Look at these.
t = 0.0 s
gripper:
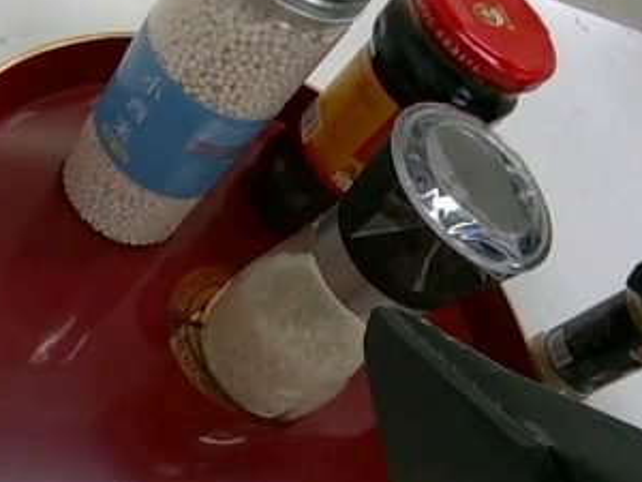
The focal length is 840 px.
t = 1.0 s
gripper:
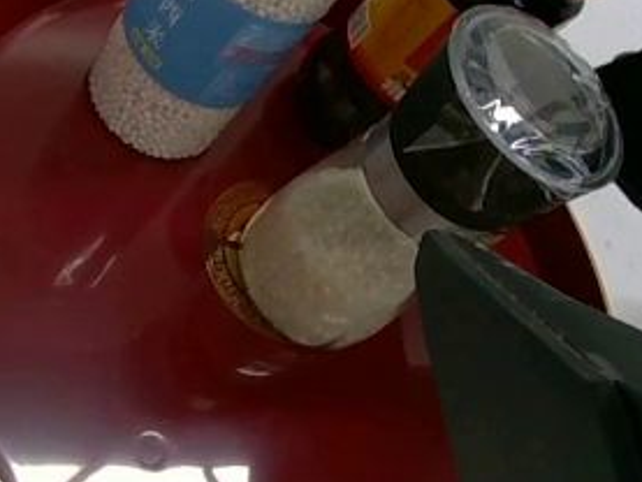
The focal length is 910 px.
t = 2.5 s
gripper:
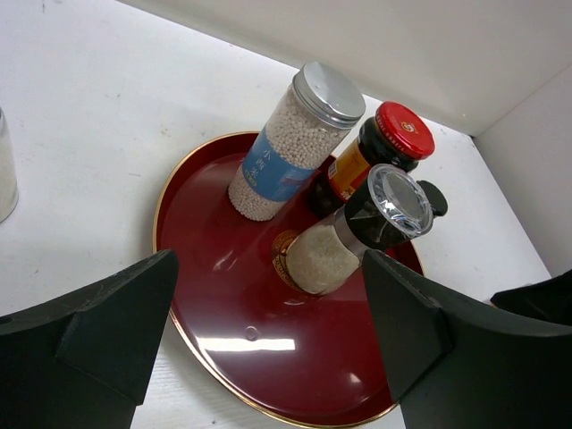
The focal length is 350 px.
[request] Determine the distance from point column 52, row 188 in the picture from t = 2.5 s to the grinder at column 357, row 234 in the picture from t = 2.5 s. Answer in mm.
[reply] approx. 245 mm
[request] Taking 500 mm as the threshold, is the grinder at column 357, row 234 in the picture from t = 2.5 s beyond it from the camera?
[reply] no
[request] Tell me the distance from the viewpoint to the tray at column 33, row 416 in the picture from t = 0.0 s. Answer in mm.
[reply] approx. 283 mm
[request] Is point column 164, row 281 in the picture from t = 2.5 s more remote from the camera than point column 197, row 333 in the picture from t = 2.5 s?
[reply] no
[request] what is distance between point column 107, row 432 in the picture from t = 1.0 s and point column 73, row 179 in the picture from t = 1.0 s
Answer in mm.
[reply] approx. 92 mm
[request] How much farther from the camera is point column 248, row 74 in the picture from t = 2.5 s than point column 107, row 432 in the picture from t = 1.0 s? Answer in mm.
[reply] 200 mm
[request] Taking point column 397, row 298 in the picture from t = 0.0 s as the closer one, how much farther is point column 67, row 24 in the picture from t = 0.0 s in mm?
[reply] approx. 124 mm
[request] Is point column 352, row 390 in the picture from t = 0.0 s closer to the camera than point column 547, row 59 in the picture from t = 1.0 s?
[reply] no
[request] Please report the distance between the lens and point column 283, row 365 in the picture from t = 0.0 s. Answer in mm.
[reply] approx. 314 mm
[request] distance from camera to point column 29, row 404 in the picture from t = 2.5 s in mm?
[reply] approx. 69 mm
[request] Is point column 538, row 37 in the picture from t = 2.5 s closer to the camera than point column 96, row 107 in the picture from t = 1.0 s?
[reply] no
